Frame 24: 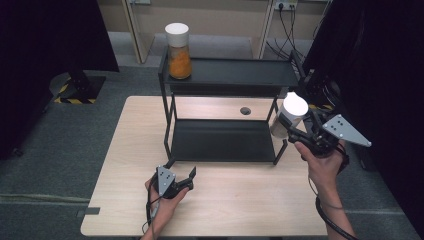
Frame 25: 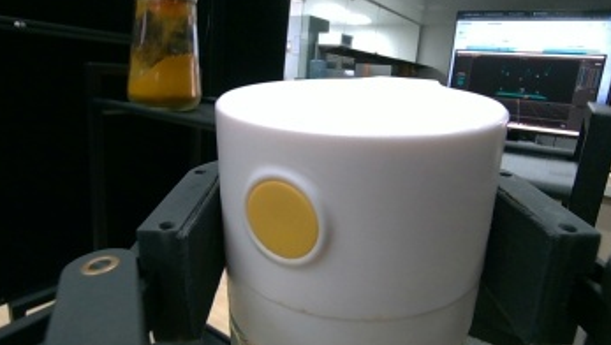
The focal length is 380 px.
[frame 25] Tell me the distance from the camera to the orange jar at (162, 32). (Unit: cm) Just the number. 29.2
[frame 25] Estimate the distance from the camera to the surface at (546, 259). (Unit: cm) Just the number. 6.7
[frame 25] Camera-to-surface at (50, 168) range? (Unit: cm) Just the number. 105.5
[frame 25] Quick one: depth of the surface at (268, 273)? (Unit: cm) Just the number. 6.9
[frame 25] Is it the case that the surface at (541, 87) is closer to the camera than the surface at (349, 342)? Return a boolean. False
